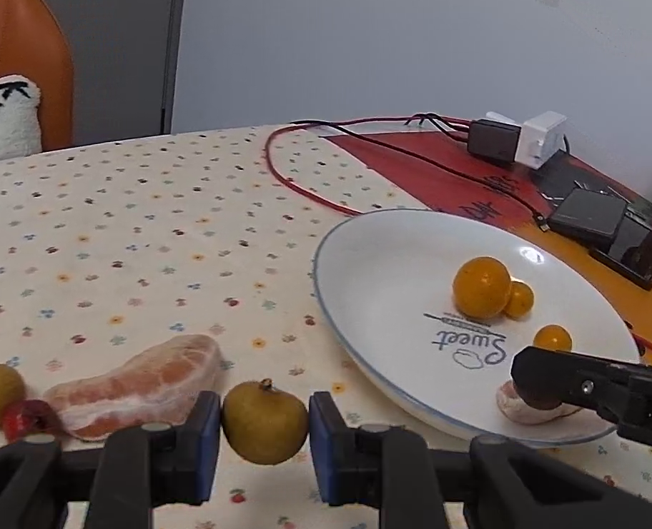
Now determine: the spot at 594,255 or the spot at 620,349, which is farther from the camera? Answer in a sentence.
Depth comparison of the spot at 594,255 and the spot at 620,349: the farther is the spot at 594,255.

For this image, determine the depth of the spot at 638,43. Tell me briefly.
The depth of the spot at 638,43 is 68.0 centimeters.

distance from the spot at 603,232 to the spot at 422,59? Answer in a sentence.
Going straight from the spot at 603,232 to the spot at 422,59 covers 66.7 centimeters.

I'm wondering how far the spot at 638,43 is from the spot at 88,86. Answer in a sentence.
Taking depth into account, the spot at 88,86 and the spot at 638,43 are 166.7 centimeters apart.

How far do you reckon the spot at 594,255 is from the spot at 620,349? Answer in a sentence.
From the spot at 594,255 to the spot at 620,349 it is 21.6 centimeters.

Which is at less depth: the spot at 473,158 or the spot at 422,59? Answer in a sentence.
Between the spot at 473,158 and the spot at 422,59, the lens is nearest to the spot at 473,158.

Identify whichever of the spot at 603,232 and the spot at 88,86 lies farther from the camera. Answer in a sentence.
Between the spot at 88,86 and the spot at 603,232, the one that lies farther from the camera is the spot at 88,86.

